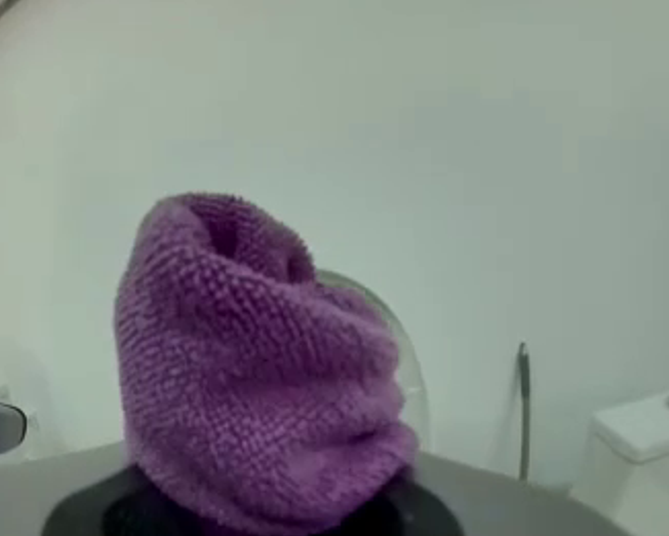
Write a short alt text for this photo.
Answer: Crumpled purple cloth held up in a bathroom
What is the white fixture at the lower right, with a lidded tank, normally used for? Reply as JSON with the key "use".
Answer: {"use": "holding water for flushing a toilet"}
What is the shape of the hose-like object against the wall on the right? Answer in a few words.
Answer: Long, thin and upright
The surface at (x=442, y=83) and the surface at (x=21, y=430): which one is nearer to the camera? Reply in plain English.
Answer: Looking at the surface at (x=442, y=83) and the surface at (x=21, y=430), the camera sits closer to the surface at (x=21, y=430).
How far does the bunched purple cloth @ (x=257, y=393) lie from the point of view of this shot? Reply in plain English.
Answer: The z-distance from the camera to the bunched purple cloth @ (x=257, y=393) is 2.1 inches.
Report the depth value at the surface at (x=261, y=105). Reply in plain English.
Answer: The distance from the camera to the surface at (x=261, y=105) is 28.4 inches.
